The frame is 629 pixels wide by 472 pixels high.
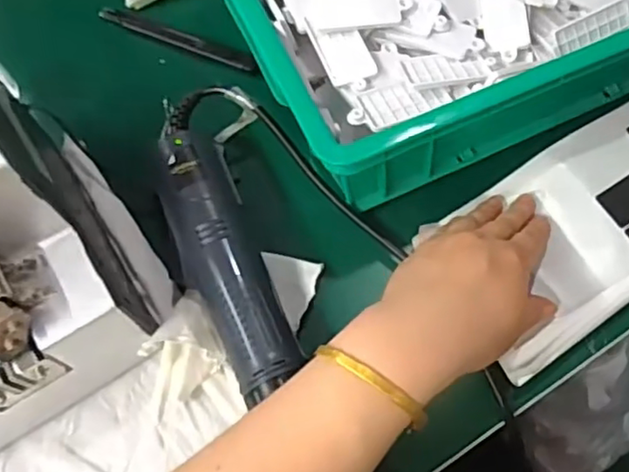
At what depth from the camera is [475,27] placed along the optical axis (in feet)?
1.39

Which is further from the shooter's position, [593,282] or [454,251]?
[593,282]

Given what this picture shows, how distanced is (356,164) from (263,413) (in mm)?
160

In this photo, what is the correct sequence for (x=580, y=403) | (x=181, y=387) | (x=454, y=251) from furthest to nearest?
(x=580, y=403) → (x=181, y=387) → (x=454, y=251)

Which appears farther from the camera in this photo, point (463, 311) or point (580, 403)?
point (580, 403)

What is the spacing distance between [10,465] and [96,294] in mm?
121

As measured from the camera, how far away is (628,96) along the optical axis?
44.0 centimetres

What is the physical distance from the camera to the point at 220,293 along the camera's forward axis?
0.38 m

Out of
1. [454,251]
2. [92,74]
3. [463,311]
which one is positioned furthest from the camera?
[92,74]

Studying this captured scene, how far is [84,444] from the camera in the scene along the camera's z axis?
15.53 inches

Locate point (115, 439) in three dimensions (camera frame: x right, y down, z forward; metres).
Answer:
(-0.110, 0.116, 0.393)

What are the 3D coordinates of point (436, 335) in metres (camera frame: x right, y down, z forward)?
(0.060, 0.048, 0.296)

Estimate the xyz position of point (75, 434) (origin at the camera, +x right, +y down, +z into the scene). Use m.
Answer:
(-0.133, 0.114, 0.399)

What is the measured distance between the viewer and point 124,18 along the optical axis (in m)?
0.53

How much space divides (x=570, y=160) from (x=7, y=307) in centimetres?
35.1

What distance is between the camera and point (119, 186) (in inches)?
18.00

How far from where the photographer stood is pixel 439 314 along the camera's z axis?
30.2 cm

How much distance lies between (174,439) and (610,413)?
60.7 centimetres

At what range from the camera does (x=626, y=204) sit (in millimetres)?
402

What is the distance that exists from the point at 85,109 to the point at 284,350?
0.25 meters

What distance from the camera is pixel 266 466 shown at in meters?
0.26

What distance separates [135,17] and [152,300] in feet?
0.82

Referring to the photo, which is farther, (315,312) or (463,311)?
(315,312)
